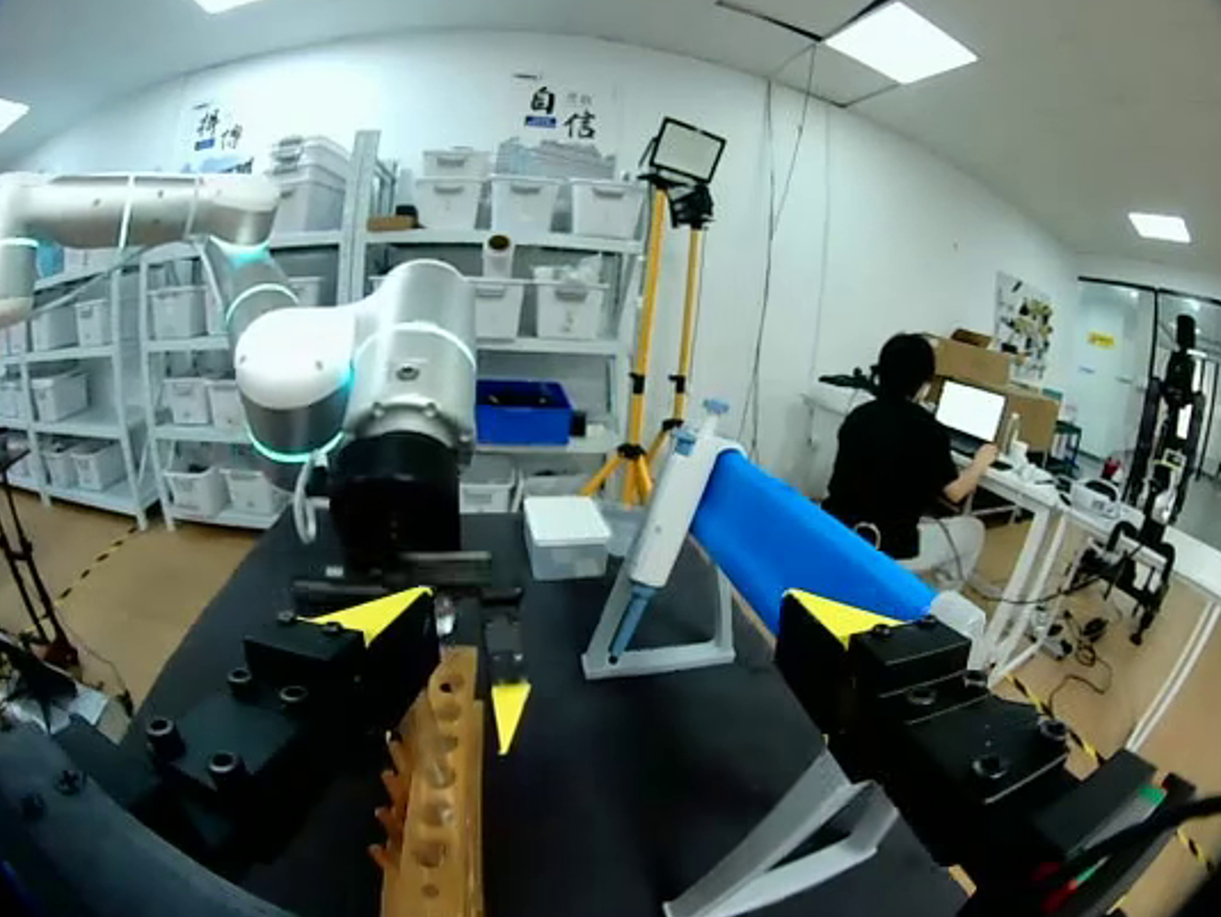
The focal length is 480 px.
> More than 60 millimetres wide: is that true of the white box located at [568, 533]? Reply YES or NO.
YES
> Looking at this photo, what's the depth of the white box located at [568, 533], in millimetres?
621 millimetres
